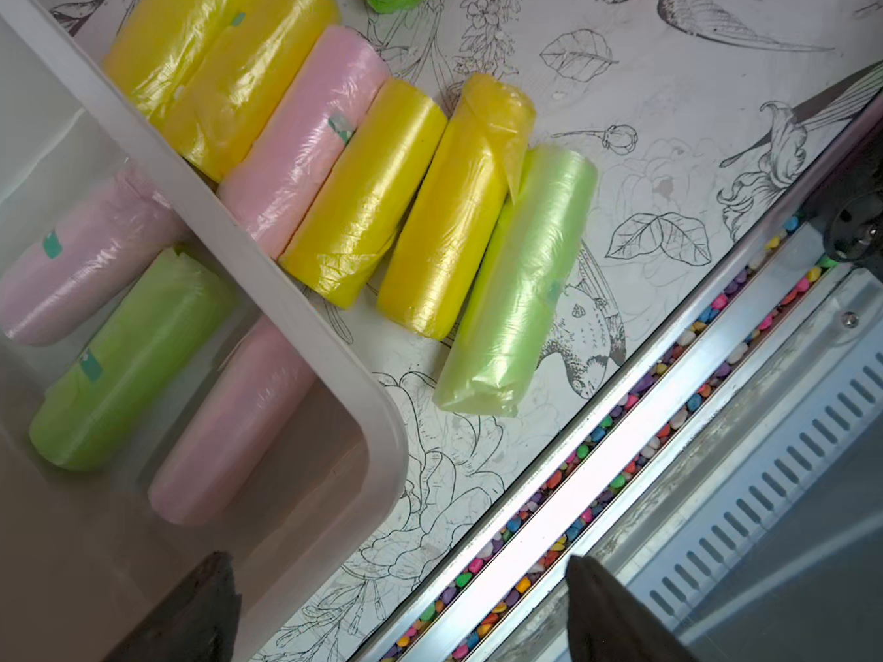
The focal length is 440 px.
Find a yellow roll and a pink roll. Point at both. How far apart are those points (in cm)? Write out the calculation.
Yellow roll: pixel (478, 162), depth ≈ 24.9 cm
Pink roll: pixel (269, 189), depth ≈ 25.8 cm
Offset across the image ≈ 12.2 cm
Depth offset = 25.8 − 24.9 = 0.9 cm
Distance = √(offset across the image² + depth offset²) = √(12.2² + 0.9²) = 12.2 cm
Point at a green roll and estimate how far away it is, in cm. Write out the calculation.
Location: (535, 244)
Edge pixels: (472, 414), (570, 151)
Apparent span = √((570 − 472)² + (414 − 151)²) = 281 px
Physical span ≈ 15.2 cm
Depth = focal length × physical span / apparent span = 440 × 15.2 / 281 = 23.8 cm
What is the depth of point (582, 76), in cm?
29.3
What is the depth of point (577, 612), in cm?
9.5
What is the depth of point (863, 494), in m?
0.277
